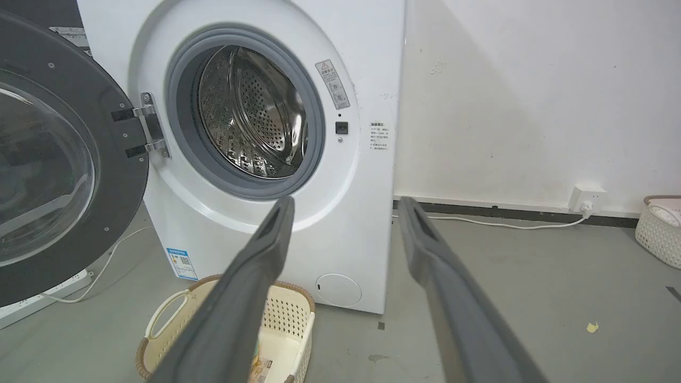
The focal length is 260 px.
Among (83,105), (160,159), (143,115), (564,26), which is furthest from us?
(564,26)

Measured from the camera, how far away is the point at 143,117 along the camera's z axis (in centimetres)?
52.3

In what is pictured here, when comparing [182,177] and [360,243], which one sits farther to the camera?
[182,177]

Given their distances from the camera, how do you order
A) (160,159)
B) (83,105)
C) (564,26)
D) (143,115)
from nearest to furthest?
(83,105)
(143,115)
(160,159)
(564,26)

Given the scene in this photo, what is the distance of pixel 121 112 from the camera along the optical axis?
0.485 m

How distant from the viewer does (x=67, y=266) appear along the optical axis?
467mm

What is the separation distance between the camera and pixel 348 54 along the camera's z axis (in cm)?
39.0

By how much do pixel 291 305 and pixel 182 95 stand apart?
19.63 inches

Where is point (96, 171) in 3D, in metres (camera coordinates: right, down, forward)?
(-0.445, -0.031, 0.465)

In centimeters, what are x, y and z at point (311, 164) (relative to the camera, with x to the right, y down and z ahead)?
(-5.3, -4.7, 50.6)

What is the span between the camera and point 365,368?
0.549 m

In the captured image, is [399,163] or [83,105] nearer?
[83,105]

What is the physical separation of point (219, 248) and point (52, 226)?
0.309 meters

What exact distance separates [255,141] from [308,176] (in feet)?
1.366

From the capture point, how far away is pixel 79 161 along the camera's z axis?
0.438 meters

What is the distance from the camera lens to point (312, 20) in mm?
383

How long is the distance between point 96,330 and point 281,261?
0.891 metres

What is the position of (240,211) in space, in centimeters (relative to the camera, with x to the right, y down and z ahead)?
(-22.6, 5.4, 60.1)

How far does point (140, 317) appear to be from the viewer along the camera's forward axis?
2.206ft

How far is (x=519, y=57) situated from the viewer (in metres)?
0.765

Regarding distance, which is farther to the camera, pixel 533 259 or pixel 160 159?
pixel 533 259

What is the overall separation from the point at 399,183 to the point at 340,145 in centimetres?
60.7

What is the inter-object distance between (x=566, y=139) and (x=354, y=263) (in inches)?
32.54
